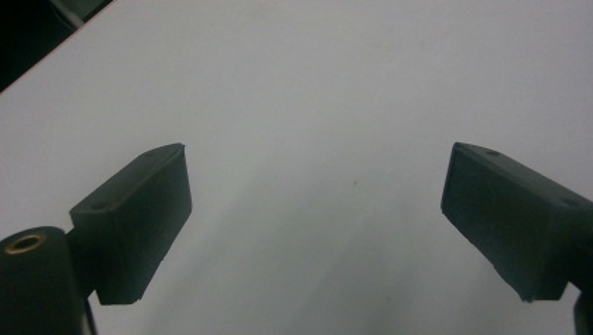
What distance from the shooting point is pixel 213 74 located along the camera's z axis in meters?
0.238

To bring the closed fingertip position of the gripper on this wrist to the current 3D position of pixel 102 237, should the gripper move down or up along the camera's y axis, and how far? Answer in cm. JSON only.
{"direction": "down", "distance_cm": 2.0}

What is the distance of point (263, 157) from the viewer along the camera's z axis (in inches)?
7.25

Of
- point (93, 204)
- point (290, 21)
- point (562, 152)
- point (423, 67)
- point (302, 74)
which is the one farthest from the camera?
point (290, 21)

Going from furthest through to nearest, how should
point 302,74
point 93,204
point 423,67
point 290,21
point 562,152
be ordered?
point 290,21, point 302,74, point 423,67, point 562,152, point 93,204

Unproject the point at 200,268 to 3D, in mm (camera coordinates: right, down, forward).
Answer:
(-50, 53, 158)

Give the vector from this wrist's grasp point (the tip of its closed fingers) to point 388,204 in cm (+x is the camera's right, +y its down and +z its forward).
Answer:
(4.0, 2.3, 4.1)

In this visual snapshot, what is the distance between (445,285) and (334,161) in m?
0.080

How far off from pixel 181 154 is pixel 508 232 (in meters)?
0.091

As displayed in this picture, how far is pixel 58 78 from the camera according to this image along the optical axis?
0.303 meters

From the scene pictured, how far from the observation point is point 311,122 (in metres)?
0.188

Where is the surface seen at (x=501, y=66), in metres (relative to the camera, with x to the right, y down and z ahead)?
(0.117, -0.058, 0.172)

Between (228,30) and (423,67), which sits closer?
(423,67)

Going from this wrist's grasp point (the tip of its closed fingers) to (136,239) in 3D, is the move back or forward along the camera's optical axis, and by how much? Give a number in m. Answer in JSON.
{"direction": "back", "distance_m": 0.037}

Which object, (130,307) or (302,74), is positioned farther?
(302,74)

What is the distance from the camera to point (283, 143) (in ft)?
0.608

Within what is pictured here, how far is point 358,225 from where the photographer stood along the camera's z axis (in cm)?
14.8

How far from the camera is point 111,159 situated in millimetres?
220

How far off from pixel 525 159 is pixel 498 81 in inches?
2.00

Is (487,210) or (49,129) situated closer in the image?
(487,210)

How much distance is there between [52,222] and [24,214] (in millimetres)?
31

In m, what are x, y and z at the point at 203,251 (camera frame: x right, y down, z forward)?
(-0.050, 0.045, 0.163)

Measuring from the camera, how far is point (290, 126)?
19.0cm

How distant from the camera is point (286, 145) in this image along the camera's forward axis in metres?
0.184

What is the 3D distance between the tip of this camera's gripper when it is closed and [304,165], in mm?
66

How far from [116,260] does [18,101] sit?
346mm

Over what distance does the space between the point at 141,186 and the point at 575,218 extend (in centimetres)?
9.5
